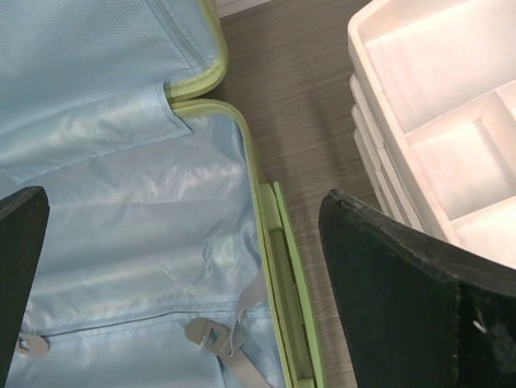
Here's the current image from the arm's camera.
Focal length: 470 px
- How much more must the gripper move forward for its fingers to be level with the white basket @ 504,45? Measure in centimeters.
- ~17.8 centimeters
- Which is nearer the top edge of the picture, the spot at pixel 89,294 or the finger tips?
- The finger tips
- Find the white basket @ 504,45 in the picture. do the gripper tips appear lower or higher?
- Lower
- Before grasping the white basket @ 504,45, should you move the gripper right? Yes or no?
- Yes
